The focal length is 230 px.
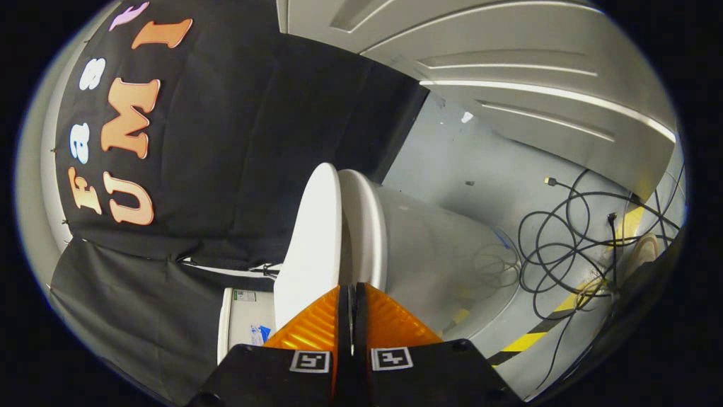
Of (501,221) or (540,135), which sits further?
(501,221)

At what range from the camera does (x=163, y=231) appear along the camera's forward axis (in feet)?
3.175

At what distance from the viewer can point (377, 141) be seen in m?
1.086

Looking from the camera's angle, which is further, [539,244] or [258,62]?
[258,62]

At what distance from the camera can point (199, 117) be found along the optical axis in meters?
0.682

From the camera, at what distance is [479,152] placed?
1.788 feet

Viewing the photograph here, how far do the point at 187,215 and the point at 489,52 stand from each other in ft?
4.525

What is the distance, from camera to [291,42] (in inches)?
24.04

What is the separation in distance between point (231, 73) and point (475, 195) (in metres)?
0.956

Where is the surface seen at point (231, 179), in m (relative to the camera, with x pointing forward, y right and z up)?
(0.944, -0.610, 0.122)

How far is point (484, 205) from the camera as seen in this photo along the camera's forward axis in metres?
0.515

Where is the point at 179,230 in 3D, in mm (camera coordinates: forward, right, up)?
(1016, -1070, -207)

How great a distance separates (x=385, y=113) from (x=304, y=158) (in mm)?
447

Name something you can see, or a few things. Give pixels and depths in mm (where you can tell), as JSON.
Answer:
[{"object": "white toilet lid", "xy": [313, 236]}, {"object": "white panelled door", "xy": [458, 23]}, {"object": "grey-white bowl", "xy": [437, 250]}, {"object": "black cloth wall", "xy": [232, 122], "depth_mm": 762}, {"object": "toilet tank", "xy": [243, 328]}, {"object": "white seat", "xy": [365, 228]}]

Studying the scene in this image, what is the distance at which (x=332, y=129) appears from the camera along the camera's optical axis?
37.47 inches

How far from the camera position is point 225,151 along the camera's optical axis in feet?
2.743

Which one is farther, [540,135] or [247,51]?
[247,51]

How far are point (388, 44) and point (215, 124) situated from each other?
0.831m
